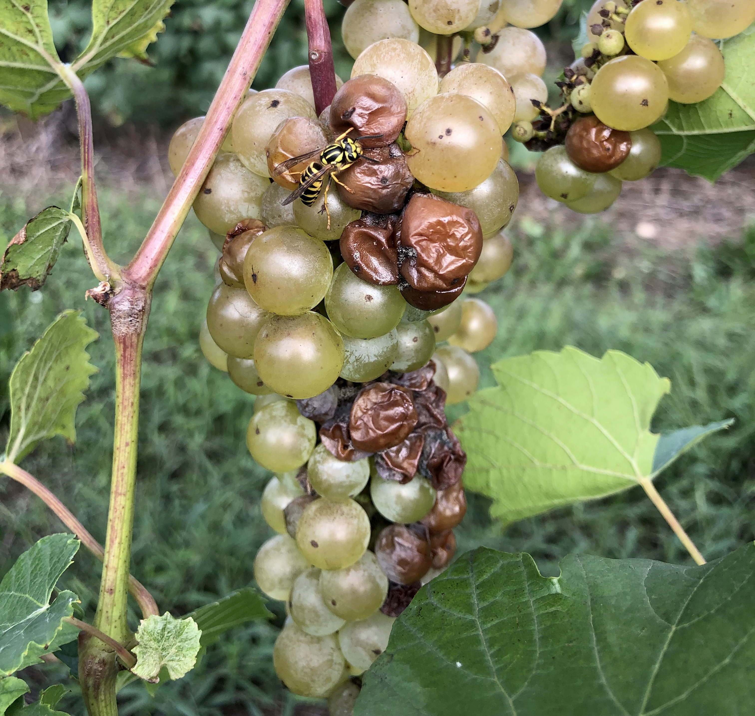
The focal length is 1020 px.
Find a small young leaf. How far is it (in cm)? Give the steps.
Pixel: (49, 384)
Edges: (17, 461), (79, 312)
Apparent span = sqrt((79 - 17)**2 + (461 - 312)**2) = 161 px
Real span ~ 3.2 cm
Depth = focal length * real span / apparent span = 1020 * 3.2 / 161 = 20.3 cm
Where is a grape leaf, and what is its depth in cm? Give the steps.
Pixel: (166, 646)
Edges: (133, 671), (195, 622)
Apparent span = sqrt((195 - 133)**2 + (671 - 622)**2) = 79 px
Real span ~ 1.3 cm
Depth = focal length * real span / apparent span = 1020 * 1.3 / 79 = 16.8 cm
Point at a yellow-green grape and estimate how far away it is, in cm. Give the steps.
Pixel: (452, 143)
Edges: (446, 93), (458, 190)
Apparent span = sqrt((458 - 446)**2 + (190 - 93)**2) = 98 px
Real span ~ 1.5 cm
Depth = focal length * real span / apparent span = 1020 * 1.5 / 98 = 15.6 cm
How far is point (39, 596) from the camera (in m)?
0.167
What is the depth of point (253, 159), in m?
0.167
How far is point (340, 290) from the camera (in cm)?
16.4
